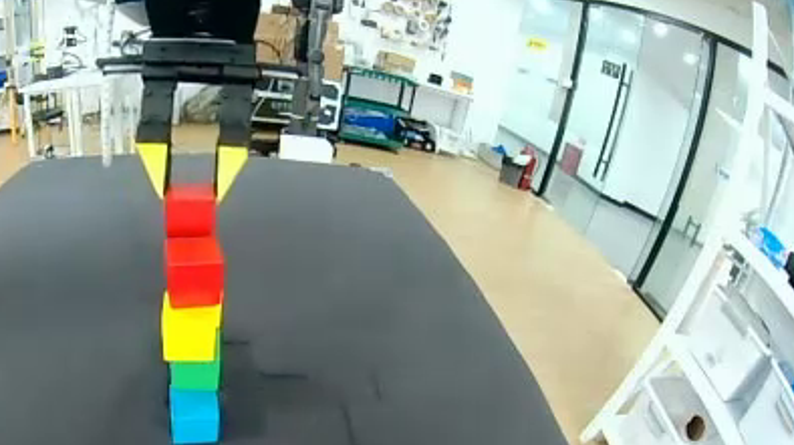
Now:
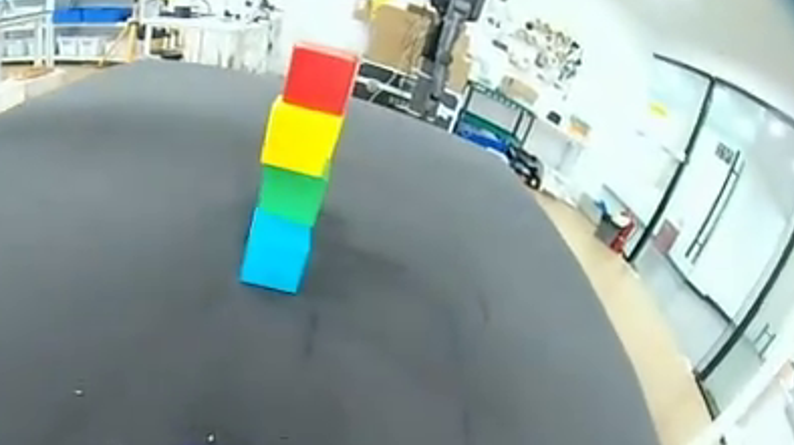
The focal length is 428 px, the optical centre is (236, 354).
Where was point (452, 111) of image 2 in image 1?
[334, 101]
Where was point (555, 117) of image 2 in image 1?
[436, 79]
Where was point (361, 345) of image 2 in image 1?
out of view
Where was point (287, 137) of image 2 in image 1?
[180, 335]
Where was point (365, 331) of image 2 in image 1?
out of view
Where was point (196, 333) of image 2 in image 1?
out of view
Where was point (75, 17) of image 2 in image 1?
out of view
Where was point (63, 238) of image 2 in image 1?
[26, 435]
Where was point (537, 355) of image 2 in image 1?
[430, 414]
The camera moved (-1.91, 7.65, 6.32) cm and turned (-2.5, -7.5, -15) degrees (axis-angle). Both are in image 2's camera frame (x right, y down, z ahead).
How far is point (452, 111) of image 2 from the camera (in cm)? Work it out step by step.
Match in image 1: (334, 101)
Lens distortion: too large to triangulate
Estimated depth ~ 298.2 cm
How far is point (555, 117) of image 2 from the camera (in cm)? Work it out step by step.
Match in image 1: (436, 79)
Lens distortion: too large to triangulate
Estimated depth ~ 307.9 cm
